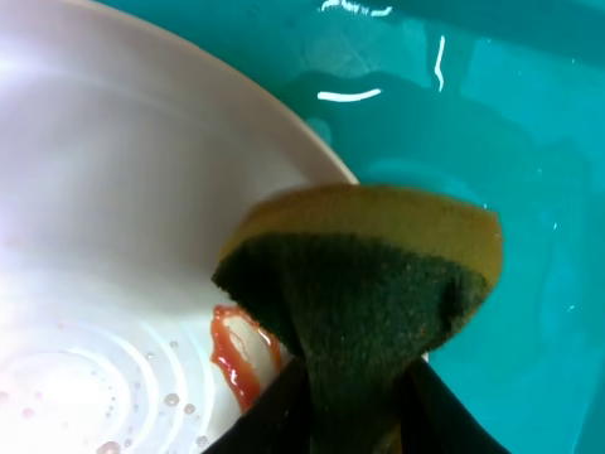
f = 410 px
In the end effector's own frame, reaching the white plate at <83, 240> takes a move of 6.1cm to the left, 3.1cm up and 0.9cm forward.
